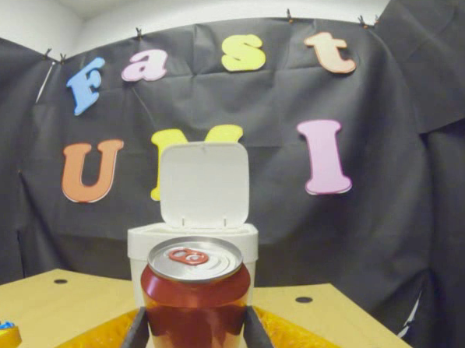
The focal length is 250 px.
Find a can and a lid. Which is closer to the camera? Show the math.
Can: pixel (195, 274), depth ≈ 11.5 cm
Lid: pixel (206, 167), depth ≈ 53.5 cm
Depths: 11.5 < 53.5
Answer: can
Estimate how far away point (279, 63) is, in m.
0.879
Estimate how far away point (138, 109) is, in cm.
100.2
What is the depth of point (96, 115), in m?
1.050
